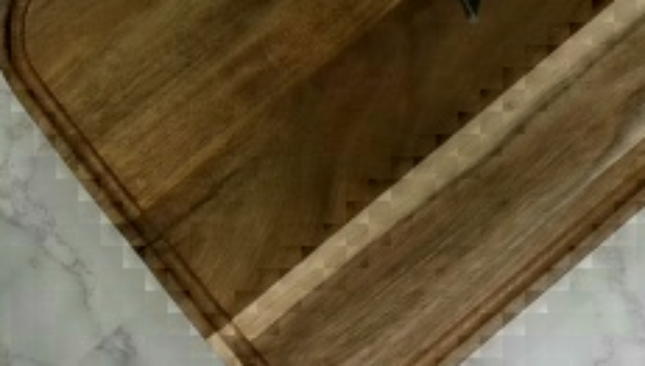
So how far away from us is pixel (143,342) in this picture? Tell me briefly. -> 18 inches, roughly.
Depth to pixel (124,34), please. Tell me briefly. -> Maybe 19 inches.
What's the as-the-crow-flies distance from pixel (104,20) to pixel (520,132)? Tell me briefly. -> Straight line: 9 inches.
